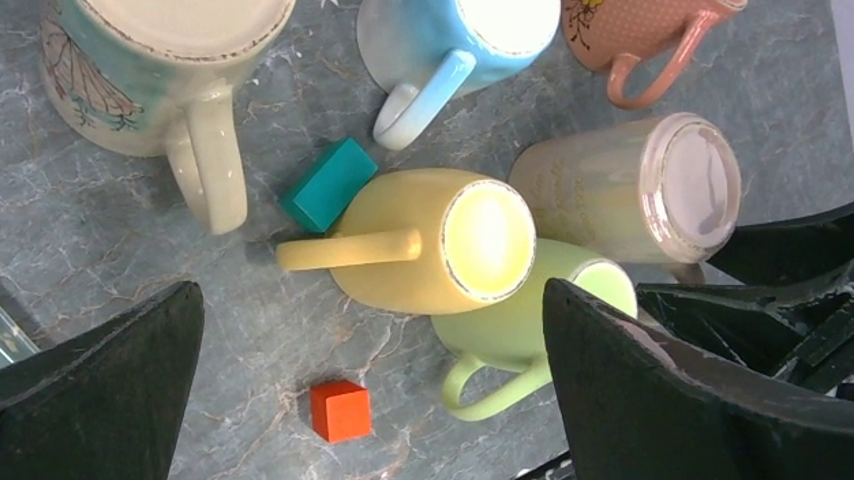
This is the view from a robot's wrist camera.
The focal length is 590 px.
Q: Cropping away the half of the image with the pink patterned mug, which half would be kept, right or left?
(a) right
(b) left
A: b
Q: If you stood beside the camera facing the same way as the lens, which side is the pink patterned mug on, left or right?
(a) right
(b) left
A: a
